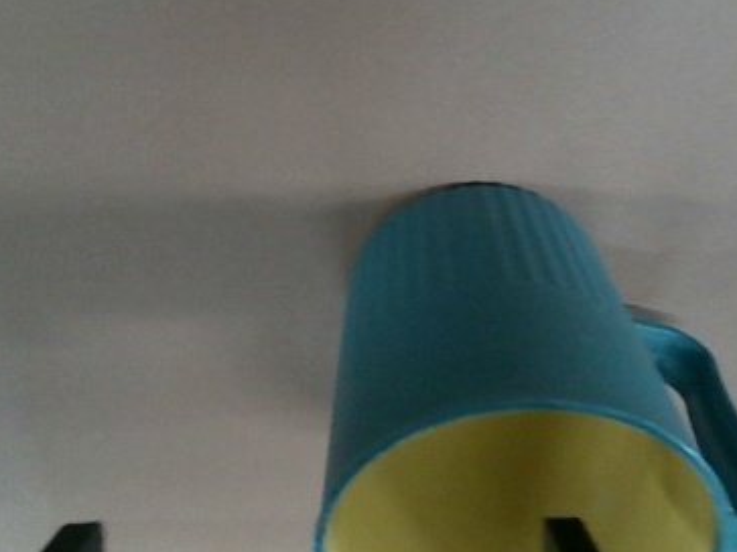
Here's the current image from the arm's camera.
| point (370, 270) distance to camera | 204mm |
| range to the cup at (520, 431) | 223mm |
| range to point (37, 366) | 248mm |
